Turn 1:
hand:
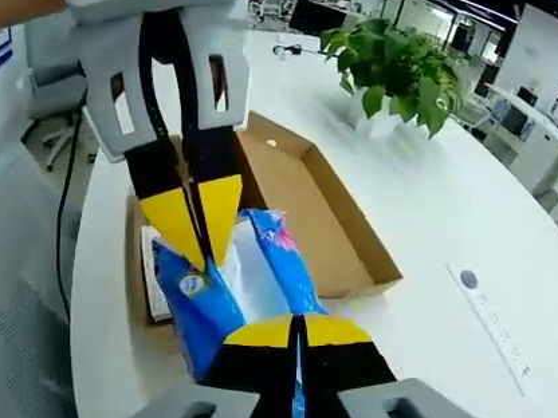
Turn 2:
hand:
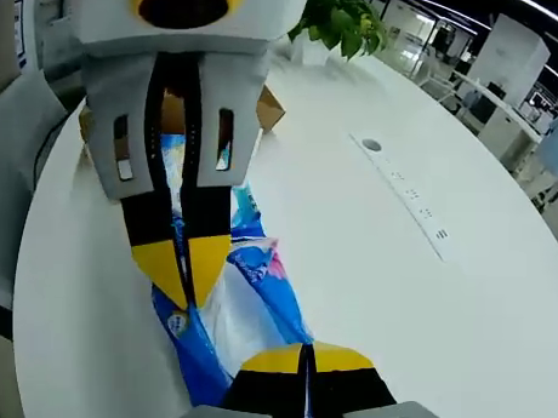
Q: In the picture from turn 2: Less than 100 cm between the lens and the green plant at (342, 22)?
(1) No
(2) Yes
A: 2
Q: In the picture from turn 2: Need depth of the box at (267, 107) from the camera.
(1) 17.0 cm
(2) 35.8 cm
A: 2
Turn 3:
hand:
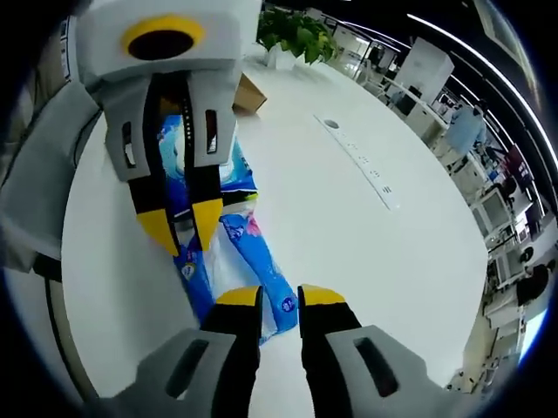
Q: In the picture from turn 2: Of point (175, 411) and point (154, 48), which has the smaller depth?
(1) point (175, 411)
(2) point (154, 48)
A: 2
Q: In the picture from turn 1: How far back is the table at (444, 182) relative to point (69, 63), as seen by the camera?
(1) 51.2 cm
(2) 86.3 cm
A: 1
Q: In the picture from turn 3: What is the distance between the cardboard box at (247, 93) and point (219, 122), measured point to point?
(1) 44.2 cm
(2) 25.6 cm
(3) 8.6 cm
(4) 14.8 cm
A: 2
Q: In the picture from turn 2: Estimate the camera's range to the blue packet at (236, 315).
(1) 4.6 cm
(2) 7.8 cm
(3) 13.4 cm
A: 3
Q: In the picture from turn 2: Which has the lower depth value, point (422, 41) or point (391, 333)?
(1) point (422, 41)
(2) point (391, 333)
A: 2
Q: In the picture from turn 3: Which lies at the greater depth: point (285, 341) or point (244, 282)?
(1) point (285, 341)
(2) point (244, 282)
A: 1
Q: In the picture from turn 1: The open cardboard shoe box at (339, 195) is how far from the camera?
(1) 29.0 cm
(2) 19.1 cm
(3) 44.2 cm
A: 3
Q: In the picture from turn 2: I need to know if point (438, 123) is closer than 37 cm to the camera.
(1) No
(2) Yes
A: 1
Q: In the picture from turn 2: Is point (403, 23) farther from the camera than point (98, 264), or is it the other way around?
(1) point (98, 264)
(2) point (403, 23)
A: 2
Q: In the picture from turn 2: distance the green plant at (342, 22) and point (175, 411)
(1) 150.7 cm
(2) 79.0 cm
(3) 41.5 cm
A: 2
